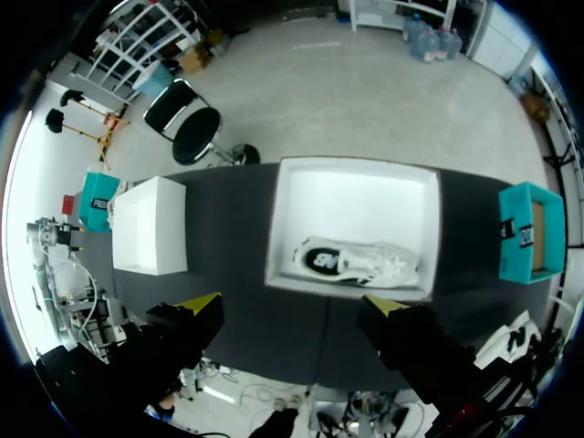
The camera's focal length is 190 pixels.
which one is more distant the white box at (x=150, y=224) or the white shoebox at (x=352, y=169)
The white box
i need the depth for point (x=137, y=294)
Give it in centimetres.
66.7 cm
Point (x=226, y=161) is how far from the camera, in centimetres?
129.2 cm
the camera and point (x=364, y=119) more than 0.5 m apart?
Yep
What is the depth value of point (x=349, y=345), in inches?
17.4 in
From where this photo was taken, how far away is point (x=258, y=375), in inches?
19.5 in
